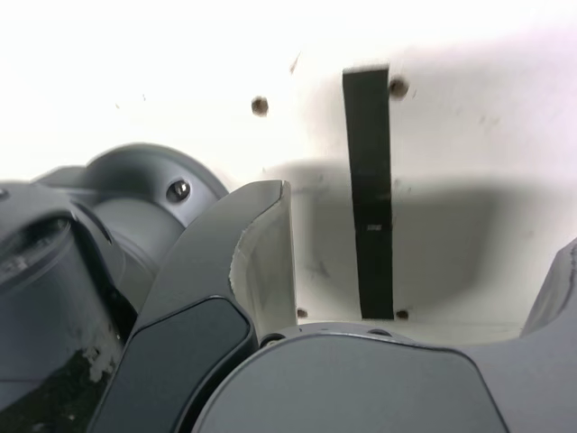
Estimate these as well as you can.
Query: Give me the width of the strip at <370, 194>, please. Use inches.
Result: 0.8 inches
